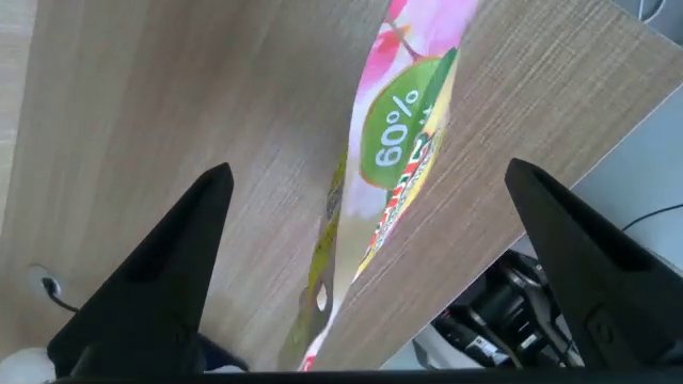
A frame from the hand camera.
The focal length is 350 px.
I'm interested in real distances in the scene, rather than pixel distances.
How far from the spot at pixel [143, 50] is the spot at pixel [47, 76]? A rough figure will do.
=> 14 cm.
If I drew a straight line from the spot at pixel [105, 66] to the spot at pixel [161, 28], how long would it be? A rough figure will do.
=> 8 cm.
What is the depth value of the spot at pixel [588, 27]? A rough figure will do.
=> 22 cm.
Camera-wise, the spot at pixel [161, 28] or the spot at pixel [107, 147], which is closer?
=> The spot at pixel [161, 28].
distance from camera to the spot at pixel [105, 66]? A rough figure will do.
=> 34 cm.
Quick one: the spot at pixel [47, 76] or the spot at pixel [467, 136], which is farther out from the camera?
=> The spot at pixel [47, 76].
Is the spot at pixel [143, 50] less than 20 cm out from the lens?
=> No.
